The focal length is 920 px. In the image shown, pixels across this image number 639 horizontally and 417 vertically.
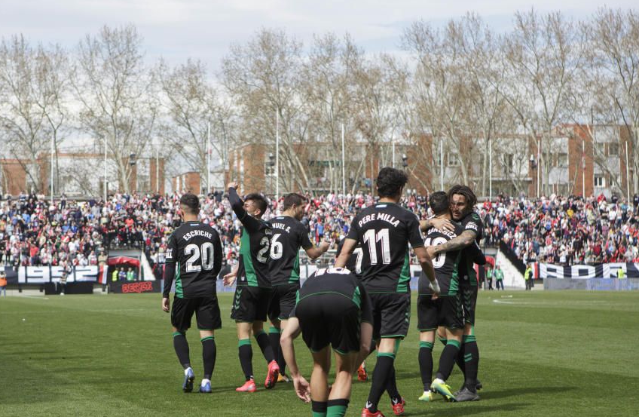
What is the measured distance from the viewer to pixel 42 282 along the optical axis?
4608 centimetres

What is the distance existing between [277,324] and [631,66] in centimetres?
6175

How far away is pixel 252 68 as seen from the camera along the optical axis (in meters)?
72.3

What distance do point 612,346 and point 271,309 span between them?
6.94 metres

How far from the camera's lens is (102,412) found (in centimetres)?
858

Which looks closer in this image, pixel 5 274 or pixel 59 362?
pixel 59 362

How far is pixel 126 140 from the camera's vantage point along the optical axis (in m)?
77.8

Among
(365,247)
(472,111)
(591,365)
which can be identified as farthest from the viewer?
(472,111)

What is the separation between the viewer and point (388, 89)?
249 feet

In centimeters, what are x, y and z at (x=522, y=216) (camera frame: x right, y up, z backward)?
(1172, -44, -5329)

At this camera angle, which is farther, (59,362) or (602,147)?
(602,147)

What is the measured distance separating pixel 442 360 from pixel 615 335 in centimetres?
878

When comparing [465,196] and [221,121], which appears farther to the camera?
[221,121]

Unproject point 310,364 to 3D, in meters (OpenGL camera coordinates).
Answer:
(-0.12, -2.16, -12.76)

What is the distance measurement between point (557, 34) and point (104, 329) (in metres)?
54.7

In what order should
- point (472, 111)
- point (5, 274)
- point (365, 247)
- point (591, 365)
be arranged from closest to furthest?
point (365, 247), point (591, 365), point (5, 274), point (472, 111)

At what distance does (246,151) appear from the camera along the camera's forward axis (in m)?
77.4

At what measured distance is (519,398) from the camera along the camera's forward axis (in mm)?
9346

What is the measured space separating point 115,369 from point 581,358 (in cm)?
648

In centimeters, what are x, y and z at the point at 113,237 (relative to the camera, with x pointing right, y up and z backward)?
(-1110, -154, -4984)

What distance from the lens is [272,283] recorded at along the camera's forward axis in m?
10.5

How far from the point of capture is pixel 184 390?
32.8 ft

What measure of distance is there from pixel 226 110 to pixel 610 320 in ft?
190
